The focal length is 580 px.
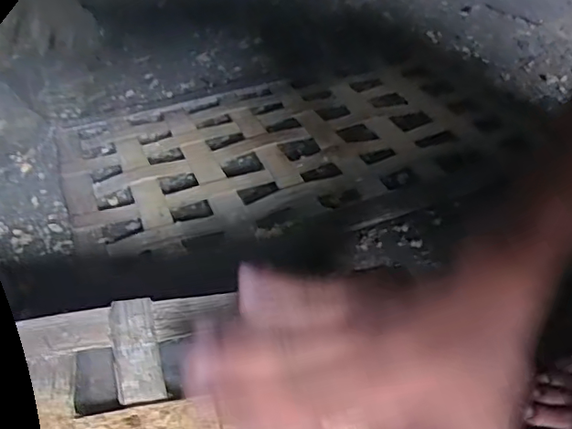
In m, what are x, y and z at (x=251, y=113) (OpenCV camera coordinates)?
(-0.043, -0.127, 0.731)

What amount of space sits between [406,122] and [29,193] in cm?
44.0

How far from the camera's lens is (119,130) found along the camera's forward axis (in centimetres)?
71.1

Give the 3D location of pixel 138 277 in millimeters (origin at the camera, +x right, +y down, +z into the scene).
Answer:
(-137, 58, 537)

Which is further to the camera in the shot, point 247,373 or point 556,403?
point 556,403

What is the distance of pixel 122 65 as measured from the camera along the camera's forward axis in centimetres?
88.2

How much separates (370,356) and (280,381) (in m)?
0.048

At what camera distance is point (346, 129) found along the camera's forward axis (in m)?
0.694

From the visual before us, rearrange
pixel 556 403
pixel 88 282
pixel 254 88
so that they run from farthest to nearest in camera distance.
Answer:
pixel 254 88
pixel 88 282
pixel 556 403

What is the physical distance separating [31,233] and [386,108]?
43.6 cm

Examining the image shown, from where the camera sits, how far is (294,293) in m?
0.329

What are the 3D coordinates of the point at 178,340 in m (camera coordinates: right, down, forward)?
(-0.063, 0.074, 0.340)

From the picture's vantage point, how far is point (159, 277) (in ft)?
1.775

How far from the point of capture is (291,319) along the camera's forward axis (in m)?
0.314

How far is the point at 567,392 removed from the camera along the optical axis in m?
0.396

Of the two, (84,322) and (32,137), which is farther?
(32,137)

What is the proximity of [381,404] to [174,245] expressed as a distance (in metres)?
0.302

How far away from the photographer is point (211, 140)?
0.692m

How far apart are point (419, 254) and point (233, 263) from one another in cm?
17.8

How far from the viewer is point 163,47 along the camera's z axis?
3.047 feet

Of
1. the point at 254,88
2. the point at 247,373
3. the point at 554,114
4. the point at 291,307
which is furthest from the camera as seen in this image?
the point at 254,88

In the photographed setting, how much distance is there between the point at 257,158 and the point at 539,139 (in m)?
0.308
